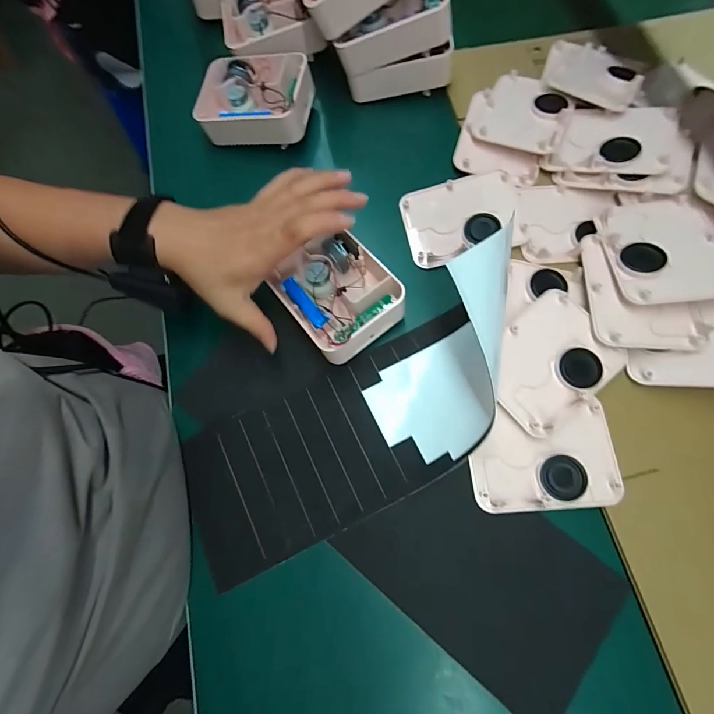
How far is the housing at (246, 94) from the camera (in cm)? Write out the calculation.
Edge pixels: (195, 100), (314, 100)
Real span ≈ 14.2 cm
Apparent span = 314 - 195 = 119 px
Focal length ≈ 380 px
Depth = focal length · real span / apparent span = 380 · 14.2 / 119 = 45.3 cm
